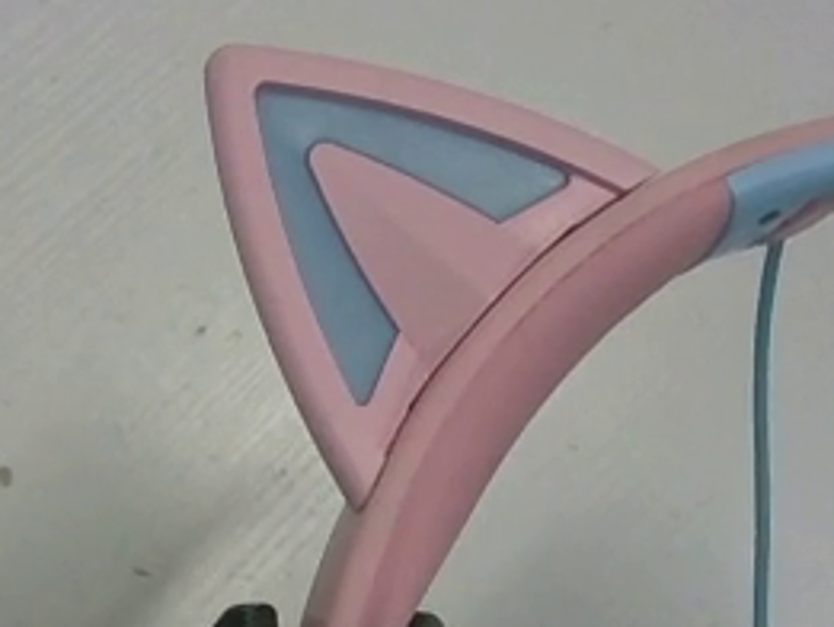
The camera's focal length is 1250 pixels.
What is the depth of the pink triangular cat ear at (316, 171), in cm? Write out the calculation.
Physical size ≈ 3.8 cm
Edges: (209, 77), (479, 316)
Apparent size = sqrt((479 - 209)^2 + (316 - 77)^2) = 361 px
Distance = focal length * physical size / apparent size = 1250 * 3.8 / 361 = 13.2 cm
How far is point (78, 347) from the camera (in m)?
0.360
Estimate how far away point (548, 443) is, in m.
0.390
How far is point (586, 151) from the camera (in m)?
0.140
